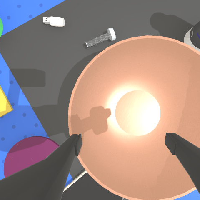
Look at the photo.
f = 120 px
Distance of the bowl at pixel (141, 112) from the lens? (Unit: cm) Format: JSON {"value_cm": 19}
The spot at (74, 118) or the bolt at pixel (102, 38): which one is nearer the camera? Format: JSON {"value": "spot at (74, 118)"}
What's the z-distance of the plug at pixel (54, 21) from the camera? (Unit: cm) Format: JSON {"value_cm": 20}
how much further is the spot at (151, 75) than the spot at (140, 175) from the cam
(Unit: cm) Format: JSON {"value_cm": 3}
